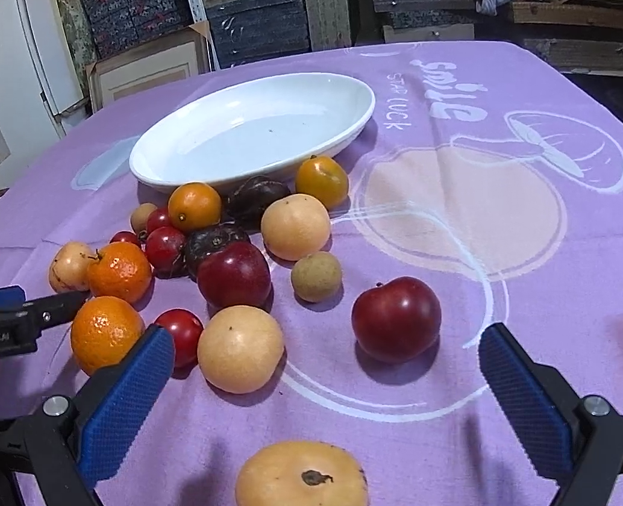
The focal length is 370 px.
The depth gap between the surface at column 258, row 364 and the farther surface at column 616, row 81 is 32 in.
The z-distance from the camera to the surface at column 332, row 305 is 8 in.
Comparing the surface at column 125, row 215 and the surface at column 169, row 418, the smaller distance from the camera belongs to the surface at column 169, row 418.
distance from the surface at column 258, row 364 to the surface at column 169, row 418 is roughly 2 in
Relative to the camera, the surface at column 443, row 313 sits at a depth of 7 in.
